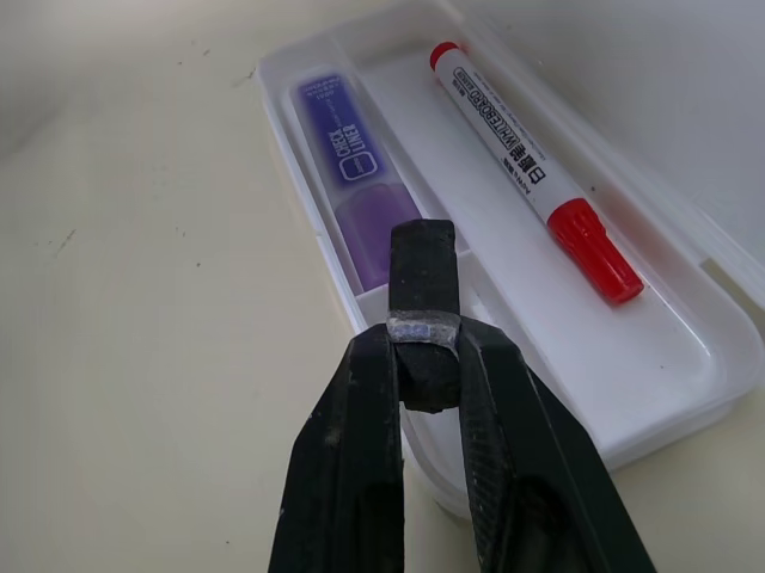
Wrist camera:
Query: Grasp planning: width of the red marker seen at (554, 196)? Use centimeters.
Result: A gripper closing on the red marker seen at (554, 196) needs an opening of about 1.4 centimeters.
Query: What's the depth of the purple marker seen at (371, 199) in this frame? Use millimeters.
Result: The camera is separated from the purple marker seen at (371, 199) by 152 millimeters.
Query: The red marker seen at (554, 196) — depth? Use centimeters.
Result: The camera is separated from the red marker seen at (554, 196) by 14.6 centimeters.
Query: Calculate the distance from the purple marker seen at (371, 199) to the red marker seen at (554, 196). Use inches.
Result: The estimated distance from the red marker seen at (554, 196) to the purple marker seen at (371, 199) is 2.2 inches.
